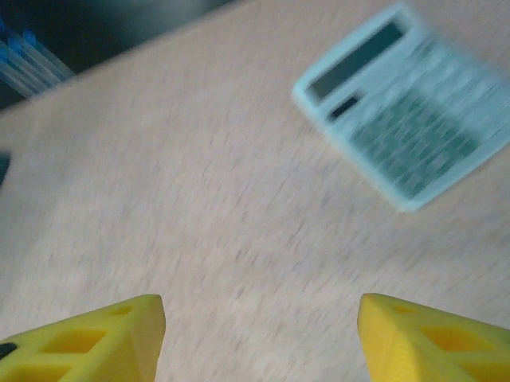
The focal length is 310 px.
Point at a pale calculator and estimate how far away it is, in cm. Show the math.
Position in the image: (406, 103)
Edges: (350, 159), (465, 51)
Span in the image = sqrt((465 - 350)^2 + (159 - 51)^2) = 158 px
Real span ≈ 12.0 cm
Distance from the camera = focal length * real span / span in the image = 310 * 12.0 / 158 = 23.5 cm
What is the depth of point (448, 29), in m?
0.28
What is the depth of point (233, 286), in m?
0.26
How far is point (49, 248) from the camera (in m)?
0.38
